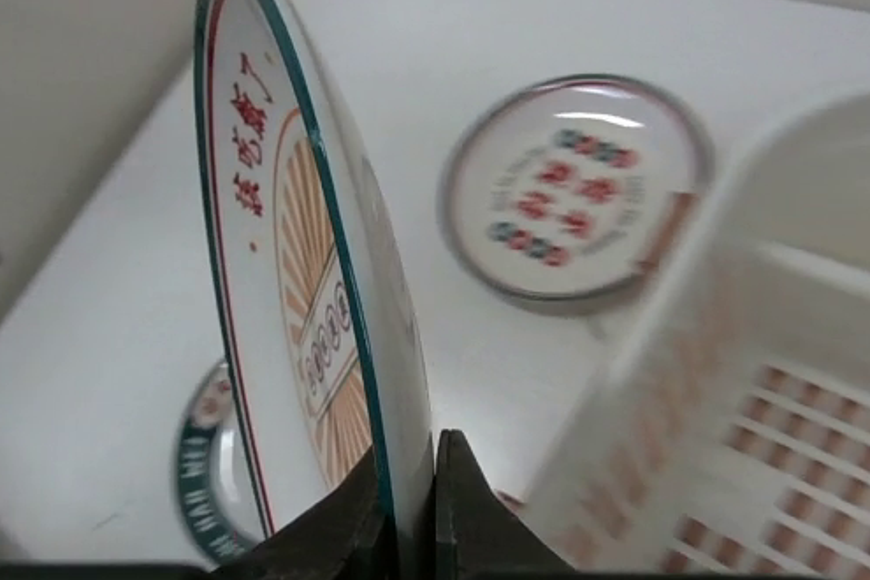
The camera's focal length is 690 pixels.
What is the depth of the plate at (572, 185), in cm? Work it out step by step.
True size ≈ 19.3 cm
Edge pixels: (509, 295), (628, 79)
Size in the image = √((628 − 509)² + (295 − 79)²) = 247 px
Depth = focal length × true size ÷ size in the image = 690 × 19.3 ÷ 247 = 53.9 cm
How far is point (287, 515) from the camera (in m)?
0.244
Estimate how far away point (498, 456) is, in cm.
47.9
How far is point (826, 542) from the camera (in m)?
0.387
